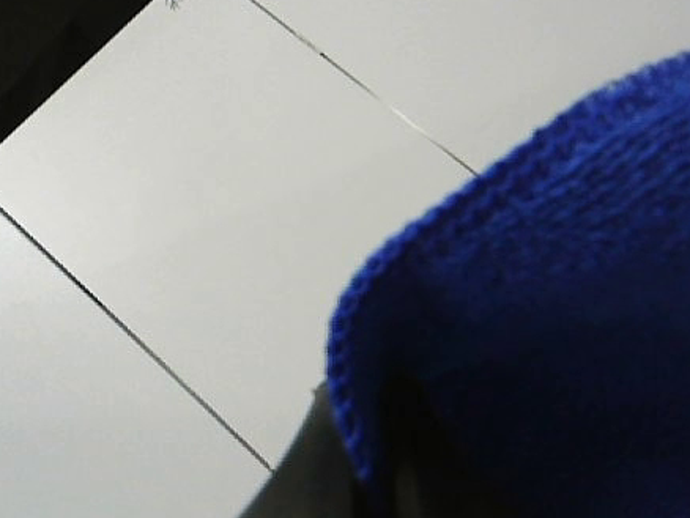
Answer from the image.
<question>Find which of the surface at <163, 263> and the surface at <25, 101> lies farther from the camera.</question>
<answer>The surface at <25, 101>.</answer>
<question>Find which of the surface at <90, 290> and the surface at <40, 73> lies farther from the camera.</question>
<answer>The surface at <40, 73>.</answer>
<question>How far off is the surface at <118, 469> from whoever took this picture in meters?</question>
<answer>0.786 meters.</answer>
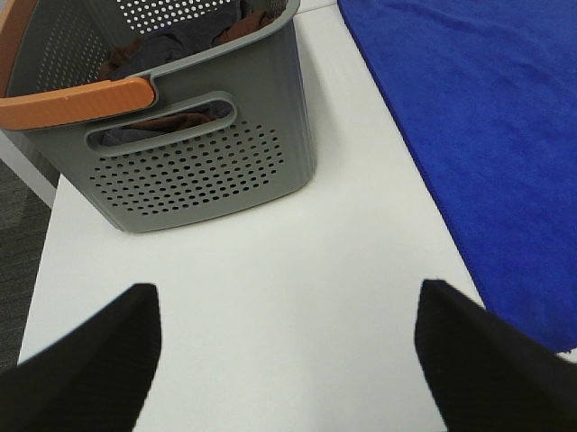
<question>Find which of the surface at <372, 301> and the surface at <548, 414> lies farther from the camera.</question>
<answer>The surface at <372, 301>.</answer>
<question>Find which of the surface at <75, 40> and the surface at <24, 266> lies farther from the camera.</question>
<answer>The surface at <24, 266>.</answer>
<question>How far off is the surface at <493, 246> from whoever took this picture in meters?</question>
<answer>0.387 meters.</answer>
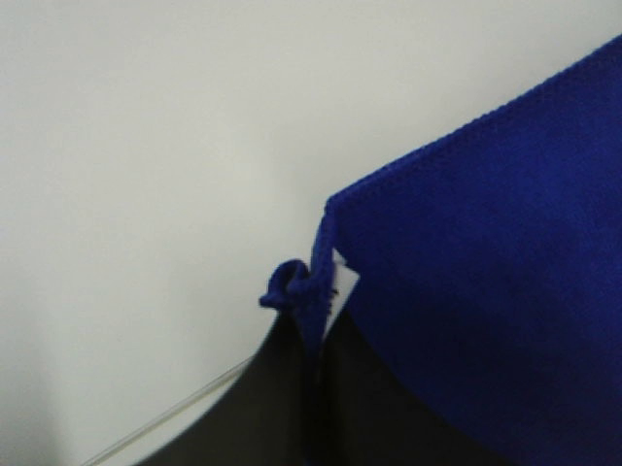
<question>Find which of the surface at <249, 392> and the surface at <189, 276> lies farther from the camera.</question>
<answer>The surface at <189, 276>.</answer>
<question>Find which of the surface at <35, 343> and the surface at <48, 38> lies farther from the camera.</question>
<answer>The surface at <48, 38>.</answer>
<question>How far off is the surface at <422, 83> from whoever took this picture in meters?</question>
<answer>0.277 meters.</answer>
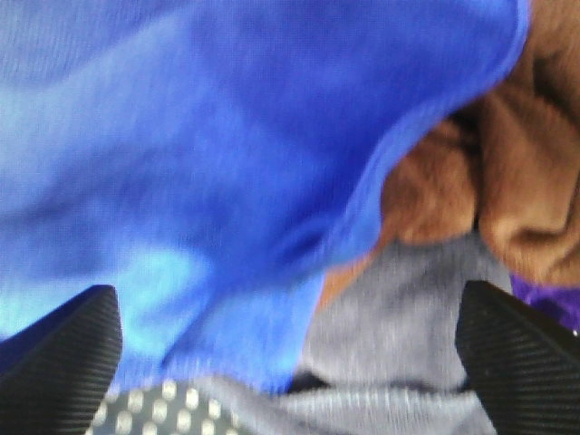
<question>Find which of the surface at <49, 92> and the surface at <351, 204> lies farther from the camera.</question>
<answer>The surface at <49, 92>.</answer>
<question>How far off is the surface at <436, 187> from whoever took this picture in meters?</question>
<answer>0.147 meters.</answer>
